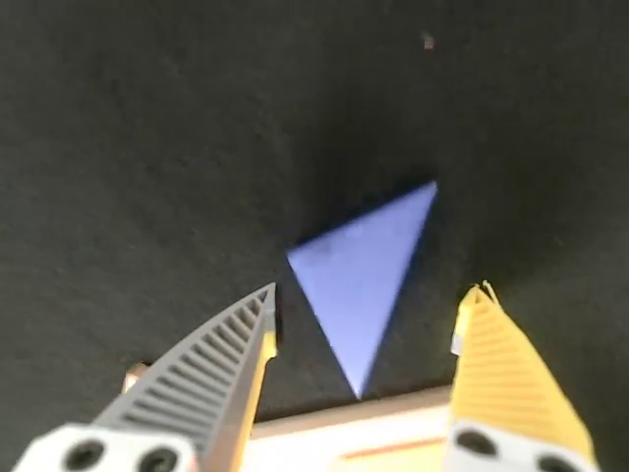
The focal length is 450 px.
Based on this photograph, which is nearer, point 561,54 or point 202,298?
point 561,54

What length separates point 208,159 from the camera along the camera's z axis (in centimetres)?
13.0

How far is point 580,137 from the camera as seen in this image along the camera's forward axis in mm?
109

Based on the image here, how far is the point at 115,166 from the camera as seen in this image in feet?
0.447

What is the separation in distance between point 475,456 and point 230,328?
0.058 m

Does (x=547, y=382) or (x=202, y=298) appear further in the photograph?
(x=202, y=298)

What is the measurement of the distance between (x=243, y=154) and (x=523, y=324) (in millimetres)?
93

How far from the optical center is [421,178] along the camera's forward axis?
11.9 centimetres

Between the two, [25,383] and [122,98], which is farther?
[25,383]

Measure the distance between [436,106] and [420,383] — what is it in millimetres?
84

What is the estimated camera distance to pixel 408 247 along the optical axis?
4.97 inches

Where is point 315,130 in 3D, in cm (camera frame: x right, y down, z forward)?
(0.3, -2.7, 12.1)

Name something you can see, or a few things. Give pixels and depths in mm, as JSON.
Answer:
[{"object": "wooden tray", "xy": [383, 423], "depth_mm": 142}, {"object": "violet-blue triangle", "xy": [359, 269], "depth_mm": 132}]

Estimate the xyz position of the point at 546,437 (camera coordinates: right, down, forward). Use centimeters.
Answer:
(4.1, 3.5, 7.5)

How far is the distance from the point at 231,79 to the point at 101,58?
1.51 inches

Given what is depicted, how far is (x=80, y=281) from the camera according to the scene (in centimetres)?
15.4

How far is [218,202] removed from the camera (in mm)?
134

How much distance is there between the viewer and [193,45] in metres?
0.120
